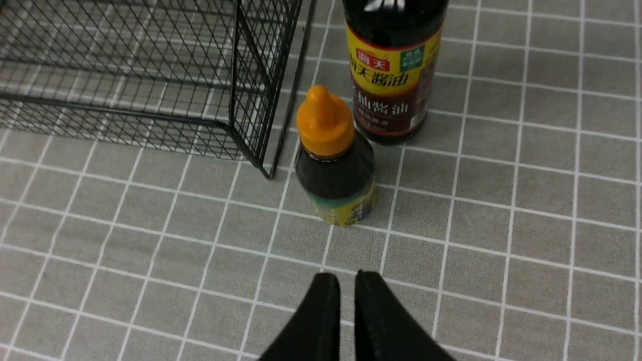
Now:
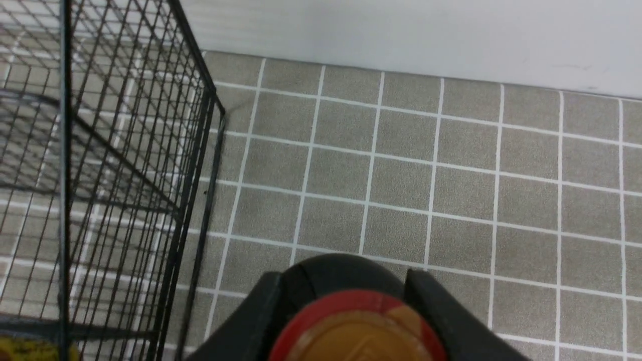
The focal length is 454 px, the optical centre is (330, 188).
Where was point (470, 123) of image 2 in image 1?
out of view
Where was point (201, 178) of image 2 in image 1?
[301, 21]
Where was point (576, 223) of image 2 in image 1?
[600, 47]
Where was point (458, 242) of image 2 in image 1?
[499, 61]
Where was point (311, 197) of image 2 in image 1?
hidden
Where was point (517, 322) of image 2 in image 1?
[546, 117]
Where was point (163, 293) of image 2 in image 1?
[276, 70]
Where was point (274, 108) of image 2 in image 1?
out of view
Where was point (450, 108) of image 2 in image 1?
out of view
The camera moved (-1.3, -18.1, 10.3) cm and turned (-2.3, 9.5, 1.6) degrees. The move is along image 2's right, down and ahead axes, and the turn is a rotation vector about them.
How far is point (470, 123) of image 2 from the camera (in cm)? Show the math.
In image 1: out of view, so can't triangulate
Estimated depth ~ 36.6 cm
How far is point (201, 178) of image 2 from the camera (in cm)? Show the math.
In image 1: (301, 21)
Lens distortion: small
With the camera's turn undone = (301, 21) rotated by (2.3, -9.5, -1.6) degrees = (218, -3)
Parallax in y = -3 - 178 = -181 px
Pixels from centre = -3 - 188 = -191 px
Depth = (focal length * move down - pixels from centre * move ahead) / parallax = (454 * (-18.1) - (-191) * 10.3) / (-181) = (-8217.4 - (-1967.3)) / (-181) = -6250.1 / (-181) = 34.5 cm
